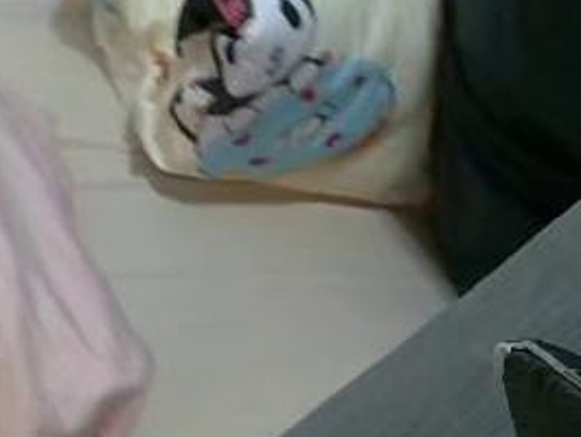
In the real scene, the surface at (244, 60) and the surface at (141, 73) are separated by 7.0in, point to point.
From where the picture was taken, the surface at (461, 102) is about 29.3in away.
The segment joining the surface at (18, 38) and the surface at (389, 174) has a length of 14.6in.
The depth of the surface at (141, 73) is 30.6in.
In camera coordinates, the surface at (448, 249) has a depth of 30.3in.
The distance from the camera to the surface at (426, 91) is 30.3in.
Between the surface at (18, 38) and the surface at (244, 60), the one closer to the camera is the surface at (244, 60).
In camera coordinates, the surface at (389, 174) has a depth of 31.2in.
